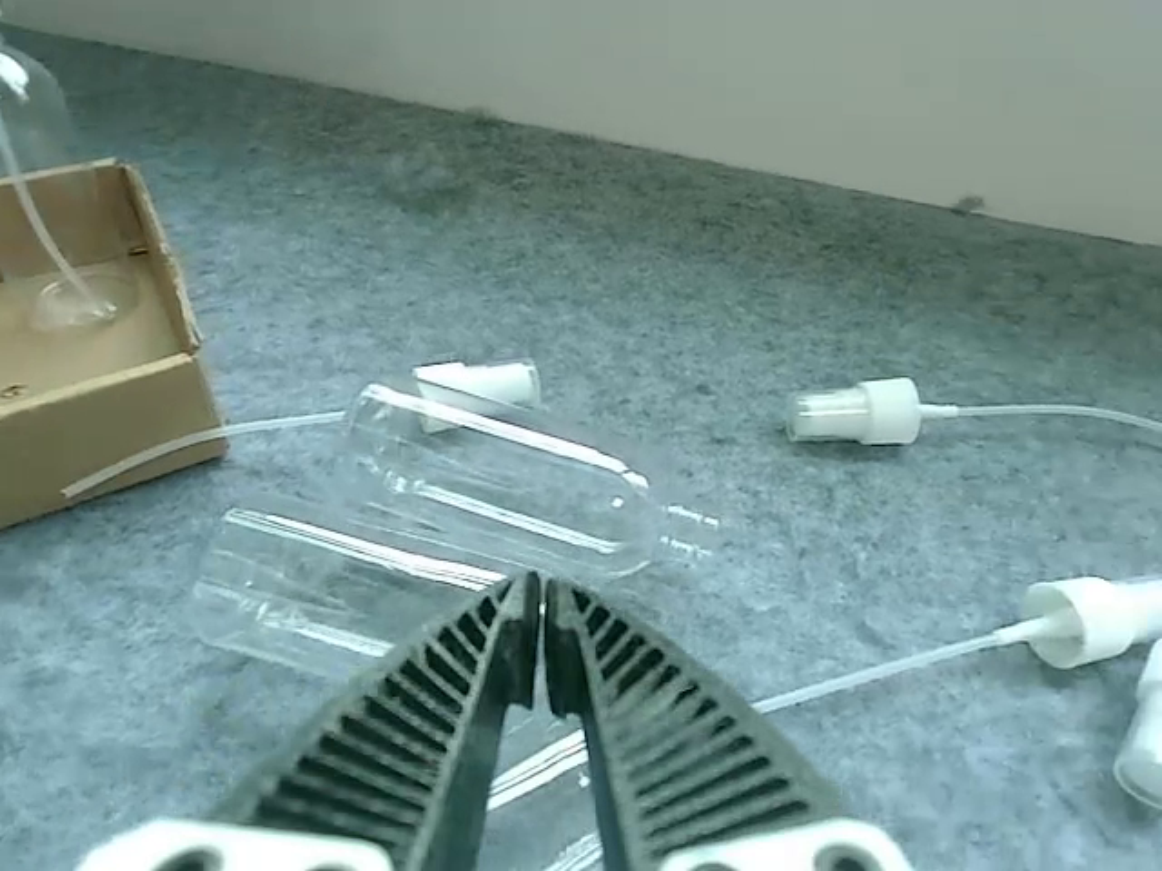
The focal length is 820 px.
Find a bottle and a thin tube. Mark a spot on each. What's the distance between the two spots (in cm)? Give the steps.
Bottle: pixel (498, 479), depth: about 26.6 cm
Thin tube: pixel (300, 421), depth: about 28.0 cm
Gap in the image plane: about 7.2 cm
Depth gap = 28.0 - 26.6 = 1.4 cm
Straight-line distance = sqrt(gap in the image plane^2 + depth gap^2) = sqrt(7.2^2 + 1.4^2) = 7.3 cm
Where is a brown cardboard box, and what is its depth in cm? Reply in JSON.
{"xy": [95, 394], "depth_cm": 22.8}
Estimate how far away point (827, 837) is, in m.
0.072
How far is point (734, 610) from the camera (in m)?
0.233
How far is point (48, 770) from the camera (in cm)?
19.3
